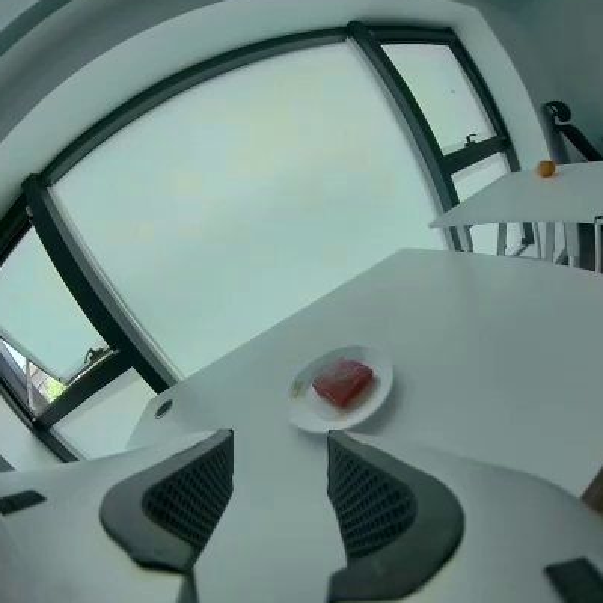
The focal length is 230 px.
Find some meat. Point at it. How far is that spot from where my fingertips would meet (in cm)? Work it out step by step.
Where the fingertips would meet: pixel (263, 425), depth ≈ 10.7 cm
Meat: pixel (345, 382), depth ≈ 26.3 cm
Ahead = object depth - fingertip depth = 26.3 - 10.7 = 15.6 cm
Right of the fingertips ≈ 8.9 cm
Down from the fingertips ≈ 2.4 cm
Straight-line distance = √(ahead² + right² + down²) = √(15.6² + 8.9² + 2.4²) = 18.1 cm
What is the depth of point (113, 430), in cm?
98.3
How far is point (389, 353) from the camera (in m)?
0.292
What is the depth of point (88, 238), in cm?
75.3
